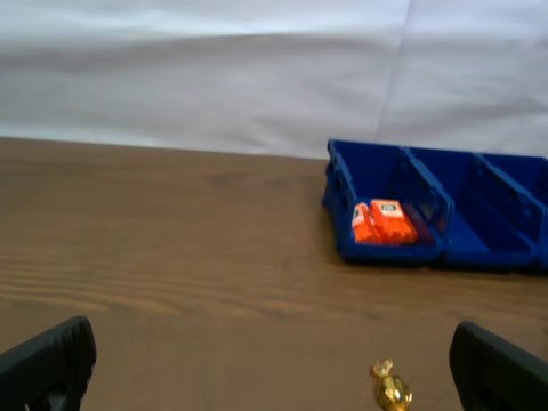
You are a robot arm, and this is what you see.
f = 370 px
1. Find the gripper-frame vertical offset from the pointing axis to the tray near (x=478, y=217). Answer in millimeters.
142 millimeters down
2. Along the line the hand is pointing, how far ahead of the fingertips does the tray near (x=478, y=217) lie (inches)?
Approx. 13.7 inches
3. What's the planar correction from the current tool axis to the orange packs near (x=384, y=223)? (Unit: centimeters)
11.0 centimeters right, 12.0 centimeters down
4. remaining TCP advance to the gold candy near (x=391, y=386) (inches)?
Approx. 4.3 inches
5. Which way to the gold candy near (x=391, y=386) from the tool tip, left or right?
Right
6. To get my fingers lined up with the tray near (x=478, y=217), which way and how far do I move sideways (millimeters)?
243 millimeters right
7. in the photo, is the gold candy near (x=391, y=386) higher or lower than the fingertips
Lower
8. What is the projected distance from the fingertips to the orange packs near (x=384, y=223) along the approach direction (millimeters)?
Approx. 285 millimeters
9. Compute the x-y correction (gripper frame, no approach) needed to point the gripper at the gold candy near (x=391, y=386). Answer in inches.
3.2 inches right, 6.1 inches down
